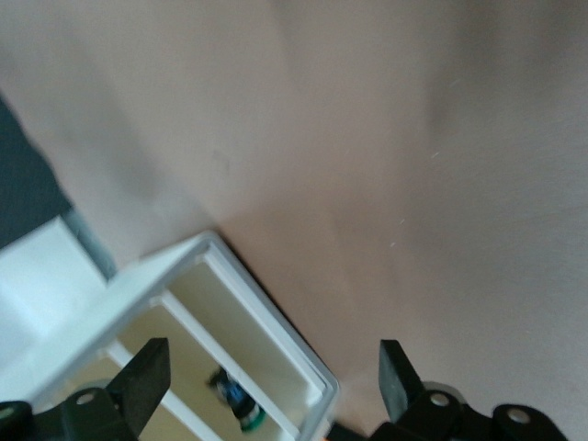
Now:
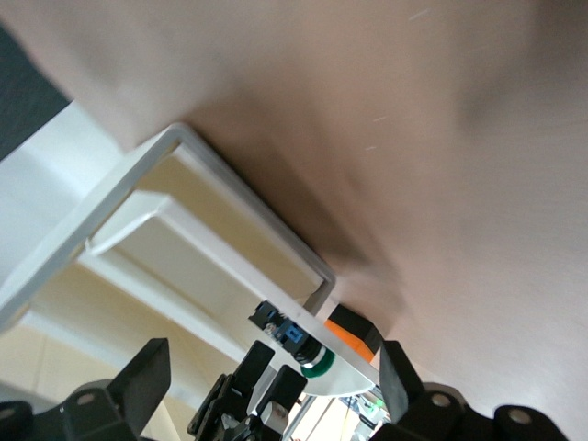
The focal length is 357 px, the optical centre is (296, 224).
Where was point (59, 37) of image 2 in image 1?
[108, 162]
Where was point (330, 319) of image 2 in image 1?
[324, 440]
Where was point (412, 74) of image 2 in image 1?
[427, 188]
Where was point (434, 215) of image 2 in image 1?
[440, 297]
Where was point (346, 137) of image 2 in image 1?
[370, 235]
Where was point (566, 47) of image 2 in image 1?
[521, 172]
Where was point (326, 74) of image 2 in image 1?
[361, 189]
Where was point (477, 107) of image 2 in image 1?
[472, 208]
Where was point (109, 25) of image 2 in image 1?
[171, 153]
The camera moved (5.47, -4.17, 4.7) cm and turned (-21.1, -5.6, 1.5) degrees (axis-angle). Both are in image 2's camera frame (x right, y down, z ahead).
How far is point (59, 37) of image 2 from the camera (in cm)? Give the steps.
Match in image 1: (108, 162)
Lens distortion: small
With the camera's turn undone = (108, 162) rotated by (21.1, 5.6, -1.5) degrees = (125, 23)
Shift in x = 125 - 59 = 66 px
Pixels from centre = 125 - 296 = -171 px
Depth = (focal length * move right - pixels from centre * move ahead) / shift = (357 * 5.47 - (-171) * 4.7) / 66 = (1952.79 - (-803.7)) / 66 = 2756.49 / 66 = 41.8 cm
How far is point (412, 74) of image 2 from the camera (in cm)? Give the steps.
Match in image 1: (427, 188)
Lens distortion: small
With the camera's turn undone = (427, 188) rotated by (21.1, 5.6, -1.5) degrees = (484, 33)
Shift in x = 484 - 412 = 72 px
Pixels from centre = 484 - 296 = 188 px
Depth = (focal length * move right - pixels from centre * move ahead) / shift = (357 * 5.47 - 188 * 4.7) / 72 = (1952.79 - 883.6) / 72 = 1069.19 / 72 = 14.8 cm
